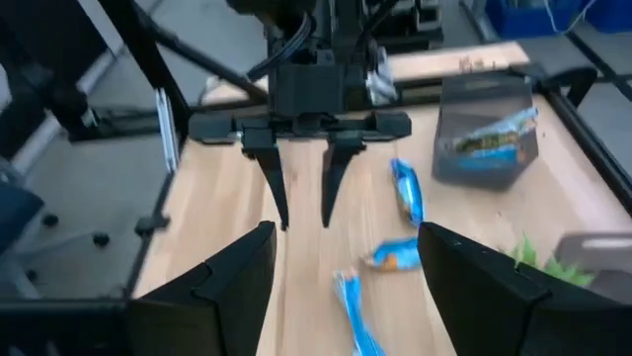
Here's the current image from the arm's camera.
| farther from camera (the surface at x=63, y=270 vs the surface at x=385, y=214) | The surface at x=63, y=270 |
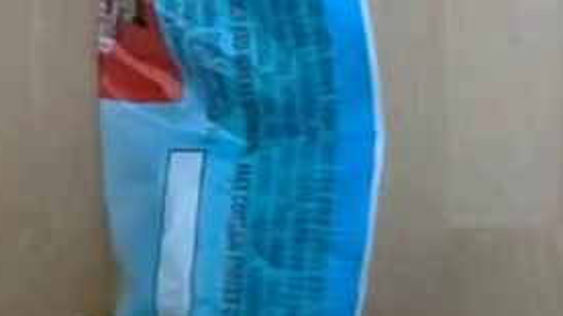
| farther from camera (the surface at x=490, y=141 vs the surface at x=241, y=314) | The surface at x=490, y=141 |
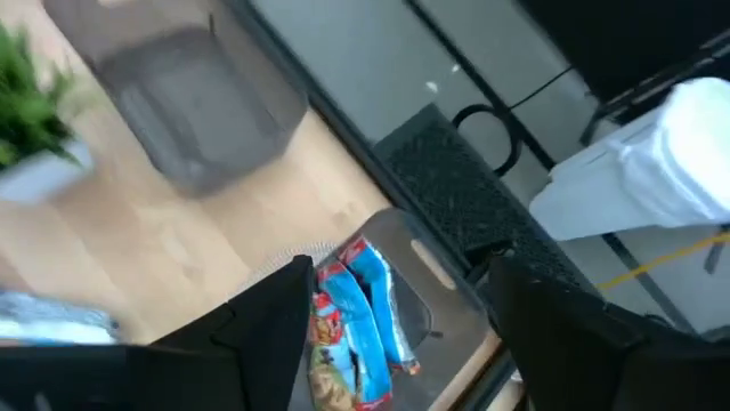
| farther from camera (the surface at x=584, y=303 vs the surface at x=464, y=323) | The surface at x=464, y=323 |
